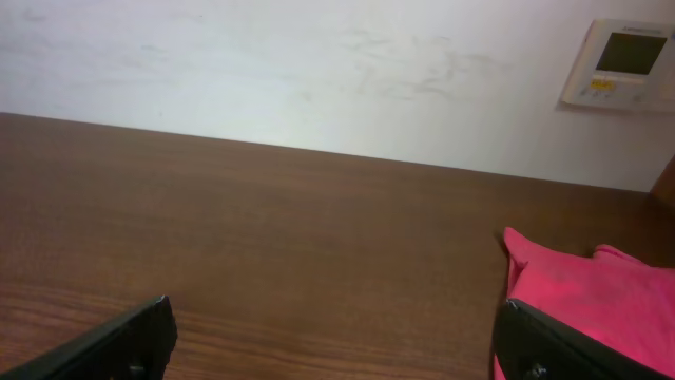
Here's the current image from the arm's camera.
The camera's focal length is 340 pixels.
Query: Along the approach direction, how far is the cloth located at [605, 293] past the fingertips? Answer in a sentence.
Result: The axial distance from the jaws to the cloth located at [605, 293] is 20.8 cm.
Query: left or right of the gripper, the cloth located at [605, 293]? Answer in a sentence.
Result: Horizontally, the cloth located at [605, 293] is offset from the gripper to the right.
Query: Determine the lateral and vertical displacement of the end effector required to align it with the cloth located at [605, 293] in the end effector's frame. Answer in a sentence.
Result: Aligning the claw with the cloth located at [605, 293] in the gripper's own frame takes 28.4 cm right and 17.7 cm down.
